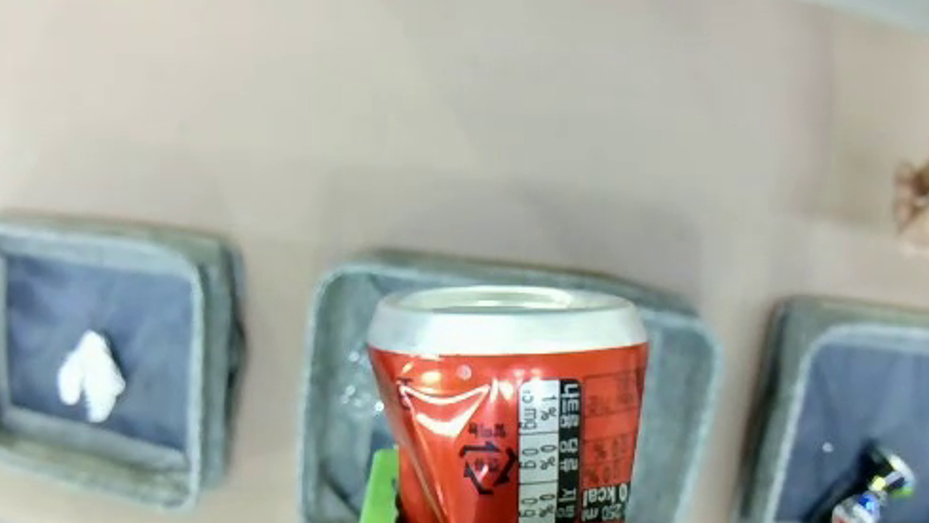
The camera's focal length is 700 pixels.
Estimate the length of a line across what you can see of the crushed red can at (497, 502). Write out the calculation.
Physical size ≈ 3.8 cm
Edge pixels: (401, 505), (627, 500)
Size in pixels = √((627 − 401)² + (505 − 500)²) = 226 px
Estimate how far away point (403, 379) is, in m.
0.108
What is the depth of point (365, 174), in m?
0.537
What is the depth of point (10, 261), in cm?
58.6
